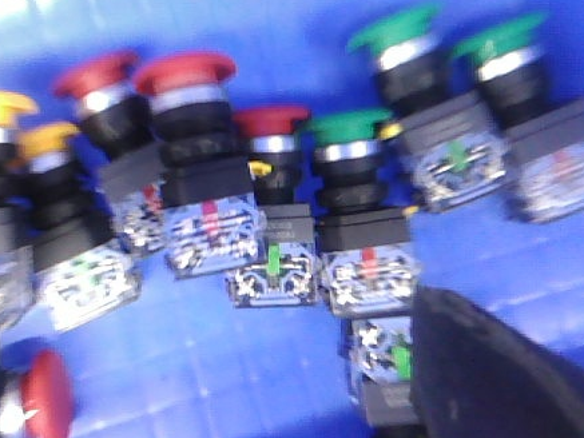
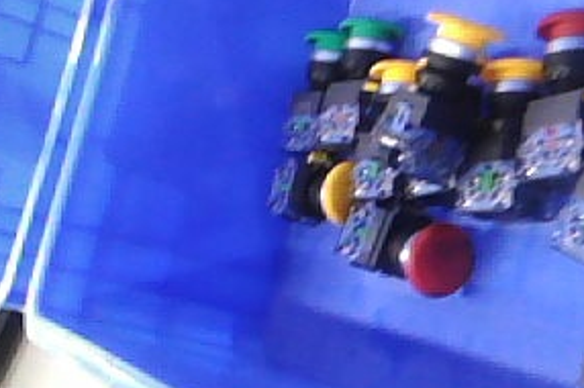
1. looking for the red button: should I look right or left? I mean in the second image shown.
right
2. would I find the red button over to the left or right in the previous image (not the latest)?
left
